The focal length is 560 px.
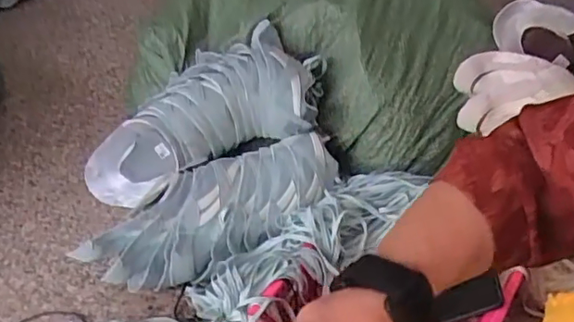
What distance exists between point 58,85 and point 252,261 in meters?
0.651

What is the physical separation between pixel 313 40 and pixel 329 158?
222mm

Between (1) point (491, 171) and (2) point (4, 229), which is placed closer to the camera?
(1) point (491, 171)

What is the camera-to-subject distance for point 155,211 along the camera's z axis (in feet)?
2.877

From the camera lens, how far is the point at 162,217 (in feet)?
2.897

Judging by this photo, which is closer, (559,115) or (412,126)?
(559,115)

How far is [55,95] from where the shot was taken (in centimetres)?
119.4

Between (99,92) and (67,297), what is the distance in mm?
497

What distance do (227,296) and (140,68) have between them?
1.631ft

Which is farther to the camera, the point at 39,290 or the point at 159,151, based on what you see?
the point at 159,151

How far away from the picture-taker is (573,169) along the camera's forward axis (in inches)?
13.24

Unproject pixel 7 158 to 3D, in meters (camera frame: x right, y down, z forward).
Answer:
(-0.543, -0.005, 1.082)

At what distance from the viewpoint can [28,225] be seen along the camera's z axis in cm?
99.6

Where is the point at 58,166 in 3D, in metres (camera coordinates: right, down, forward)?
(-0.445, 0.010, 1.085)

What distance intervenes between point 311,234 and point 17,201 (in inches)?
22.01

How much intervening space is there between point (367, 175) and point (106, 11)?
2.539 ft

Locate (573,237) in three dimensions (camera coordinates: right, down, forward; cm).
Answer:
(20.1, 5.4, 39.0)

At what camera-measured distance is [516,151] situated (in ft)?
1.201

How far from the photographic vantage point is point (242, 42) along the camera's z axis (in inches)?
38.14

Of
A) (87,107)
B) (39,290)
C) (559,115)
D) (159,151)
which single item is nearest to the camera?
(559,115)

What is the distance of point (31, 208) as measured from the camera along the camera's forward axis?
1.020m

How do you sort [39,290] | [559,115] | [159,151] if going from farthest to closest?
[159,151] > [39,290] > [559,115]

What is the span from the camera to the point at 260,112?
961mm
